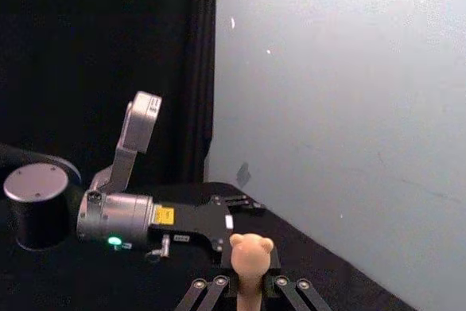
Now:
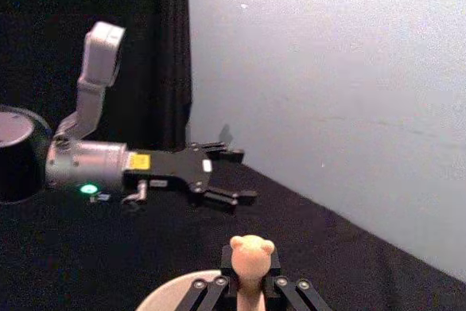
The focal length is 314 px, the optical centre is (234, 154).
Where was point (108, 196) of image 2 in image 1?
[131, 244]
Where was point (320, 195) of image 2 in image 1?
[337, 244]
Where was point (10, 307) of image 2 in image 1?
out of view
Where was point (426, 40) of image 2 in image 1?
[448, 106]
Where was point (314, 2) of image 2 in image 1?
[337, 57]
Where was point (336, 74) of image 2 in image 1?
[357, 127]
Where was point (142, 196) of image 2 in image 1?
[166, 253]
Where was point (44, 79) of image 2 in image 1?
[74, 112]
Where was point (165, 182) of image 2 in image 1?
[188, 237]
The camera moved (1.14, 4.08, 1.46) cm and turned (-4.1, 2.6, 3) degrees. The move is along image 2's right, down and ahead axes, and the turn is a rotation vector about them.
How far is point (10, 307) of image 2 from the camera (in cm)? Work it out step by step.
Match in image 1: out of view, so can't triangulate
Depth ≈ 32.1 cm
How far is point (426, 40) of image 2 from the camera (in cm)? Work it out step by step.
Match in image 1: (448, 106)
Lens distortion: small
With the camera's turn undone = (448, 106) rotated by (4.1, -2.6, -3) degrees = (427, 74)
Shift in y = 74 - 40 = 34 px
Pixels from centre = 74 - 154 = -80 px
Depth = (focal length × move down - pixels from centre × move ahead) / shift = (314 × 4.08 - (-80) × 1.46) / 34 = (1281.12 - (-116.8)) / 34 = 1397.92 / 34 = 41.1 cm
